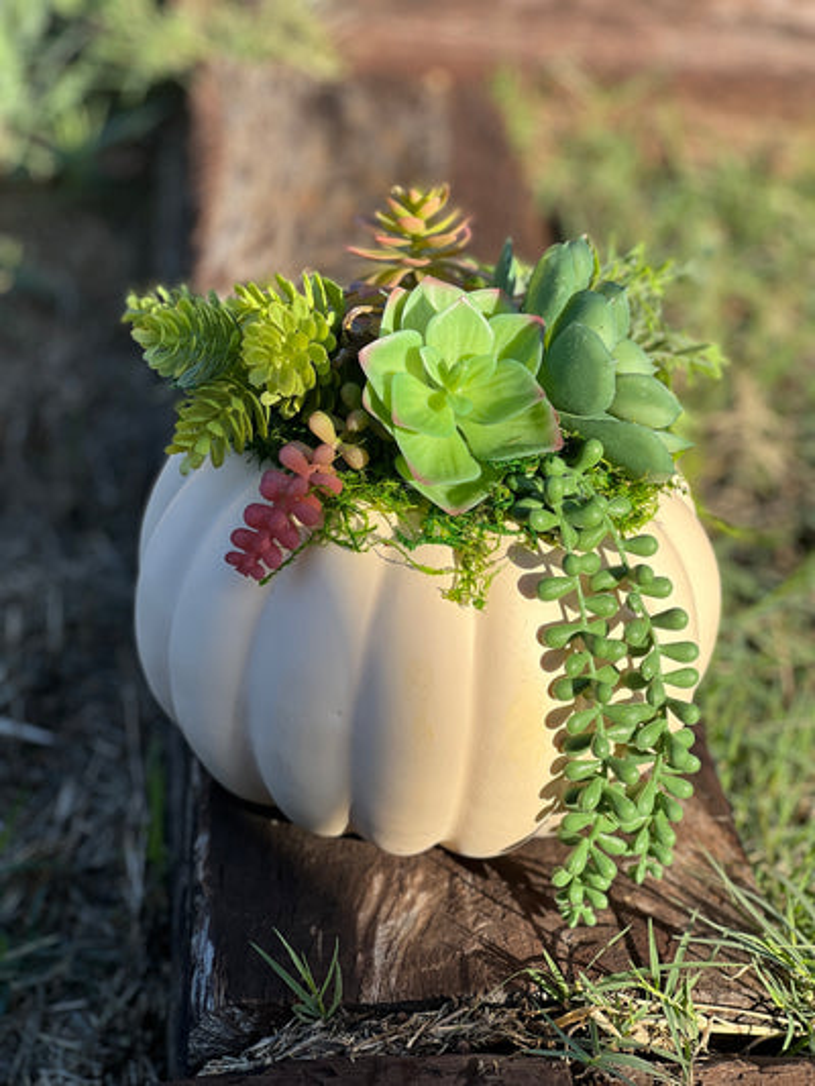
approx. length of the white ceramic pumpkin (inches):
7.4
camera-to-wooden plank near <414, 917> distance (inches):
23.2
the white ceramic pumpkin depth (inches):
21.3
